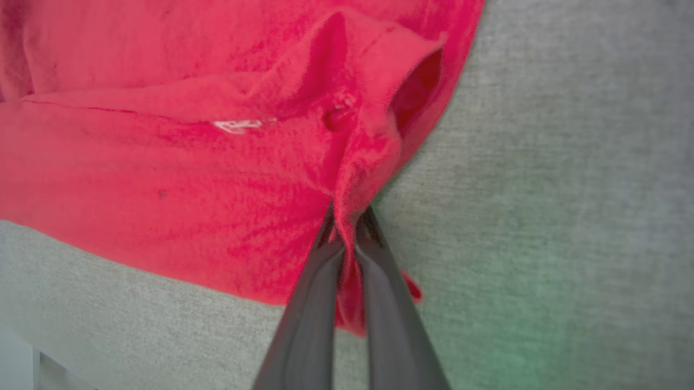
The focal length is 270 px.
[request] Point (207,343) closer than point (611,188)? Write 1 for yes and 0 for no.
[reply] 0
[request] I'm trying to figure out if point (151,227) or point (589,97) is closer to the camera. Which?
[reply] point (589,97)
[request] Less than 7 centimeters from the camera: is that where point (113,186) is? Write 1 for yes and 0 for no.
[reply] 0
